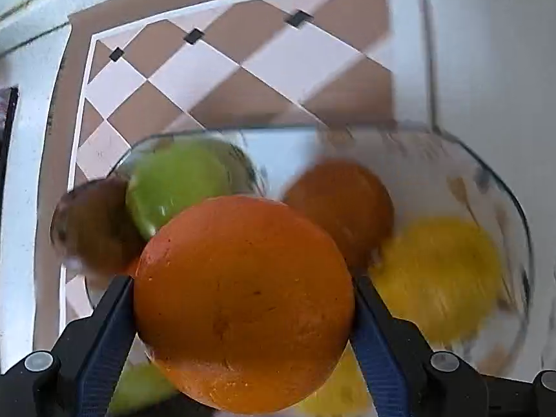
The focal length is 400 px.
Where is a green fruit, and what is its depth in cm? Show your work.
Pixel: (183, 173)
Edge pixels: (128, 207), (218, 157)
Size in the image = sqrt((218 - 128)^2 + (207 - 157)^2) = 103 px
True size ≈ 5.7 cm
Distance from the camera = focal length * true size / size in the image = 400 * 5.7 / 103 = 22.1 cm
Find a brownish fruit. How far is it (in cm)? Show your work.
Pixel: (338, 193)
Edge pixels: (309, 168), (382, 242)
Size in the image = sqrt((382 - 309)^2 + (242 - 168)^2) = 104 px
True size ≈ 4.5 cm
Distance from the camera = focal length * true size / size in the image = 400 * 4.5 / 104 = 17.3 cm
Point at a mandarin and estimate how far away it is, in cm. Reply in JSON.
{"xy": [244, 295], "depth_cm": 9.2}
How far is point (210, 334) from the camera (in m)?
0.092
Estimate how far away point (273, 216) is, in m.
0.102
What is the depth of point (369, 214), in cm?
15.7
